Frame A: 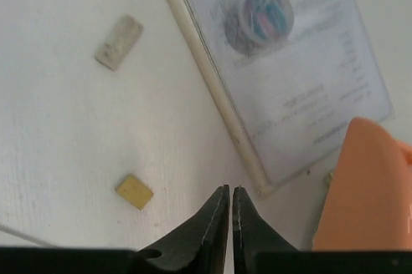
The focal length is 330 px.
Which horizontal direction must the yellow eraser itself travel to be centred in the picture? right
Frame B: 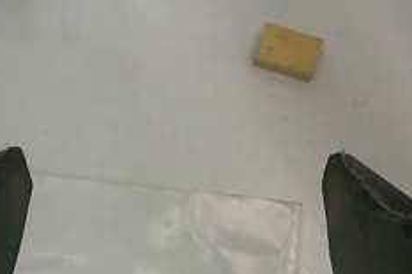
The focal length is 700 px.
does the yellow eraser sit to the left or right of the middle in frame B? right
